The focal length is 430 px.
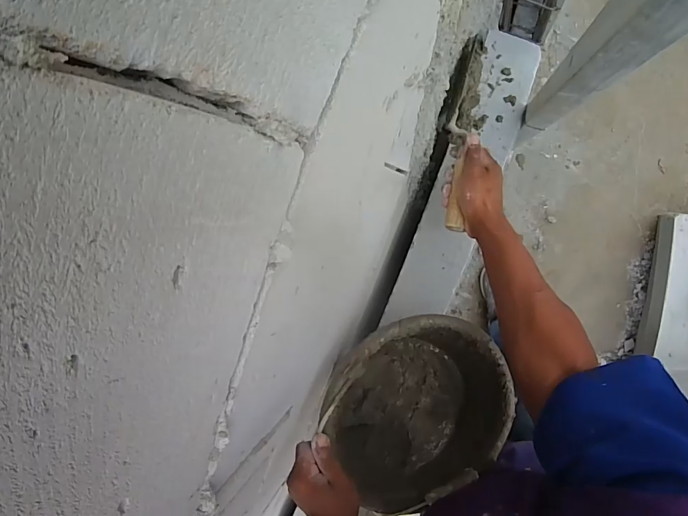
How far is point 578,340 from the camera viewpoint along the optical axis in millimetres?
397

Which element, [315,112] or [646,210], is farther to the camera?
[646,210]

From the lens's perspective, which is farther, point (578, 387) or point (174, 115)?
point (578, 387)

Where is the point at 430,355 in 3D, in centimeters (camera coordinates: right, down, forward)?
(13.4, 15.5, 65.3)

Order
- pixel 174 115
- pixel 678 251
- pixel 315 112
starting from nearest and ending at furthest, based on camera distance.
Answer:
pixel 174 115
pixel 315 112
pixel 678 251

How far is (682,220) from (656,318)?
293mm

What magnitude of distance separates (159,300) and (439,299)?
23.64 inches

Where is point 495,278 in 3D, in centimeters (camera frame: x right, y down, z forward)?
(18.1, 2.7, 49.0)

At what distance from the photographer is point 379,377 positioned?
664mm

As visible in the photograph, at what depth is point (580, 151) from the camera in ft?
3.709

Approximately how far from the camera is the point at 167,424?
0.182 m

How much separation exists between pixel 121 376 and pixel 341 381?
1.276 feet

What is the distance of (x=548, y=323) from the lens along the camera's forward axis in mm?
409

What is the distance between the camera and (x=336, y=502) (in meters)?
0.447

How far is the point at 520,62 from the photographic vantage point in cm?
60.9

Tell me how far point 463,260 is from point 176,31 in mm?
642

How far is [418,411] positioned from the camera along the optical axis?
2.069 ft

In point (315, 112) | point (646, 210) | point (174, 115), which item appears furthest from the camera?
point (646, 210)

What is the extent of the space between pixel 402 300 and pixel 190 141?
0.620m

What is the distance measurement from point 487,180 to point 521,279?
0.471 feet

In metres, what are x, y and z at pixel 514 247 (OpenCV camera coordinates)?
(0.200, -0.009, 0.473)

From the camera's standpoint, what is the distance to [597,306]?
1191mm
